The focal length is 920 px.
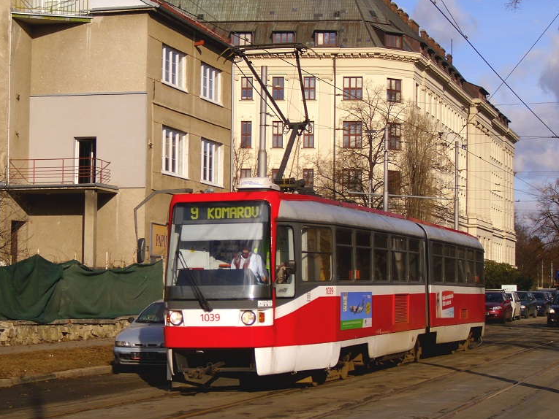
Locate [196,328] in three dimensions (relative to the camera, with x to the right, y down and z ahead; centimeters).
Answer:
(-125, 179, 1375)

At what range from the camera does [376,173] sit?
57292 millimetres

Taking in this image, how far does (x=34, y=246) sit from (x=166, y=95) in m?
8.00

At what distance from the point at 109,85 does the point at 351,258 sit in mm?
21695

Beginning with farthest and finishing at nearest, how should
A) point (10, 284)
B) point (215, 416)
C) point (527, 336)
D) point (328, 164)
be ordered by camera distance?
point (328, 164) → point (527, 336) → point (10, 284) → point (215, 416)

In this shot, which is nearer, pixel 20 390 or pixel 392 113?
pixel 20 390

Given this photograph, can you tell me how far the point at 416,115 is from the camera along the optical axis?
57.5 metres

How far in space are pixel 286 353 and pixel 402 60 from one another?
188ft

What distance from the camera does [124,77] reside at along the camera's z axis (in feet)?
117

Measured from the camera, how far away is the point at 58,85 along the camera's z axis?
36.6 m

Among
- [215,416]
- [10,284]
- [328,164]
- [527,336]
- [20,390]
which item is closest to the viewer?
[215,416]

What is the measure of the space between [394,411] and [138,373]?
8.04 meters

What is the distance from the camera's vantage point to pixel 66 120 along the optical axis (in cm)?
3642

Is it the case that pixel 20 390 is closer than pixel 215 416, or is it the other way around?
pixel 215 416

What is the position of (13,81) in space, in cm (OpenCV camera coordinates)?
(-1027, -495, 3591)

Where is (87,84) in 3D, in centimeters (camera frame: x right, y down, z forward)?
(-748, -488, 3611)

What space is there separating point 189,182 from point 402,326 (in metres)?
20.5

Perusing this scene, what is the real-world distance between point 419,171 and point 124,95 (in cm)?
2262

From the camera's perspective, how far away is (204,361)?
14.0 metres

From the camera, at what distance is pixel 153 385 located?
657 inches

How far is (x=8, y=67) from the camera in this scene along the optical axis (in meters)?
35.8

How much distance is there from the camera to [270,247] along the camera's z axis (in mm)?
13867

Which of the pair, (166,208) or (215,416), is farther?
(166,208)
